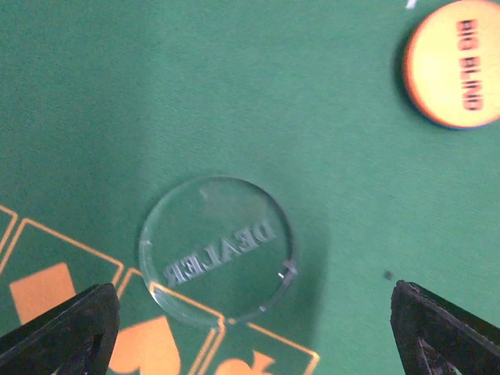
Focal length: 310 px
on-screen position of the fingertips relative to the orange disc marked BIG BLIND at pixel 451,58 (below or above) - Below.
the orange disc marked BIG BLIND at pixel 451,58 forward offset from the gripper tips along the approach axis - 6 centimeters.
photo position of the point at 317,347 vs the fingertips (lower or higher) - Lower.
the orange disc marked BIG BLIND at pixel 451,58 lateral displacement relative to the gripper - Right: 8 centimeters.
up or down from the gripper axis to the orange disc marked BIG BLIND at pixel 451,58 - Up.
